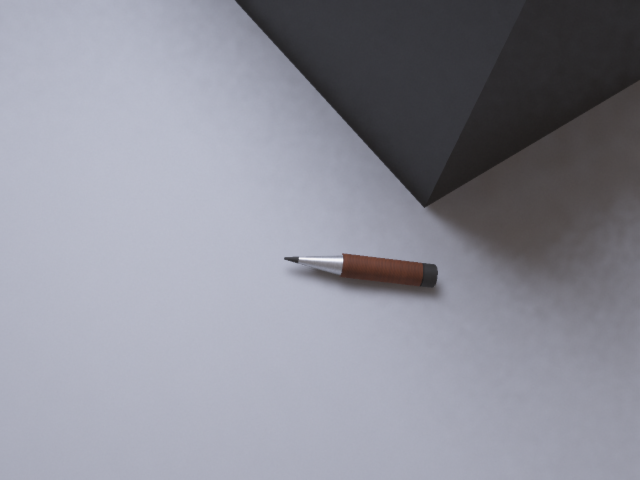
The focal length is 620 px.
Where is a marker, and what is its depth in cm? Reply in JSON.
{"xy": [373, 268], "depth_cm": 41.3}
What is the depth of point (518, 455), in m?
0.377
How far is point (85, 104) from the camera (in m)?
0.473
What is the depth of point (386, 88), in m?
0.434
